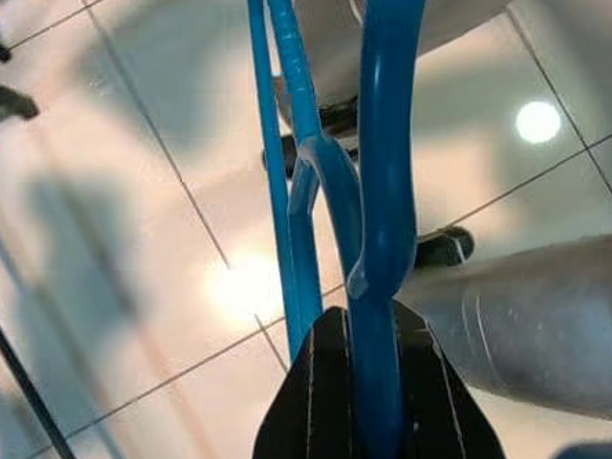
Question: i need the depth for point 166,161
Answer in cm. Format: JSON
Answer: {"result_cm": 78.3}

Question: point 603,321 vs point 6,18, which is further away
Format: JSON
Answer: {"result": "point 6,18"}

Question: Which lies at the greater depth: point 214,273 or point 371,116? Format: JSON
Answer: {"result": "point 214,273"}

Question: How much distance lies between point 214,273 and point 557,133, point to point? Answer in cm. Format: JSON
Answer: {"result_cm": 50.5}

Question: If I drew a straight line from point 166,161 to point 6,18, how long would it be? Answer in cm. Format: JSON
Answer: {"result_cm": 32.2}

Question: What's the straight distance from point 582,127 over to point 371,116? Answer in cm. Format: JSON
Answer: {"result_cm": 78.9}

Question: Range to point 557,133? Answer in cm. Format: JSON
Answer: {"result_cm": 74.9}

